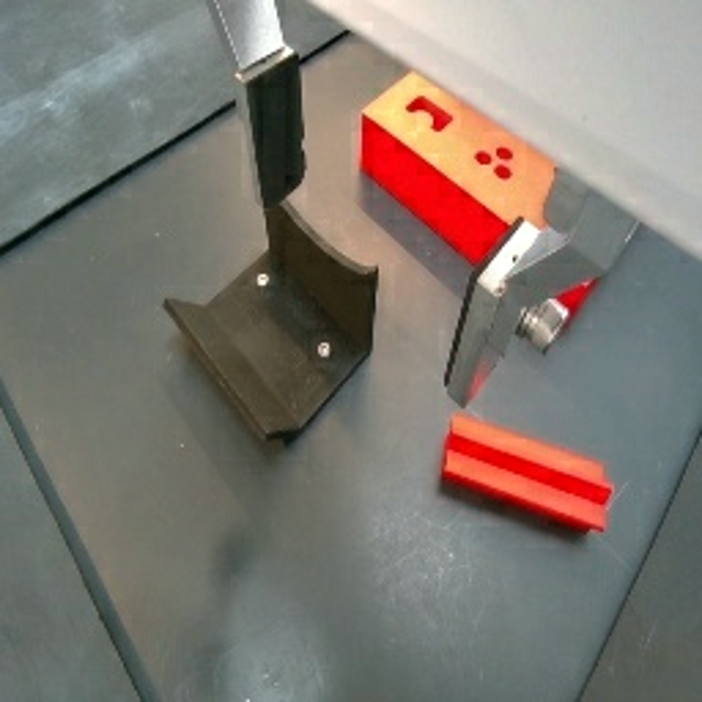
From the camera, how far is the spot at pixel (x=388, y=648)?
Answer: Estimated at 0.254 m.
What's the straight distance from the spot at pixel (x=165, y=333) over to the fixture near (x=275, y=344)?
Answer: Estimated: 0.094 m.
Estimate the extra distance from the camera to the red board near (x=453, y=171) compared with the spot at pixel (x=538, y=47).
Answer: Estimated 0.301 m.
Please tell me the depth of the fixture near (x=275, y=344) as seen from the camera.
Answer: The camera is 0.339 m from the fixture near (x=275, y=344).
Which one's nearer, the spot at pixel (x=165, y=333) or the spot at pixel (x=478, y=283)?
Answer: Going with the spot at pixel (x=478, y=283).
